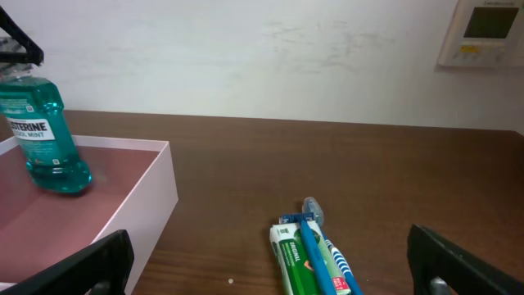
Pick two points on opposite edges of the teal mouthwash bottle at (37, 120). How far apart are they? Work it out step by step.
Real size ≈ 15.6 cm
Edges: (15, 64), (65, 192)
Apparent size = √((65 − 15)² + (192 − 64)²) = 137 px
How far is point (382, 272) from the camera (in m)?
0.280
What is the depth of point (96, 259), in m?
0.072
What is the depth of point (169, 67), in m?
0.582
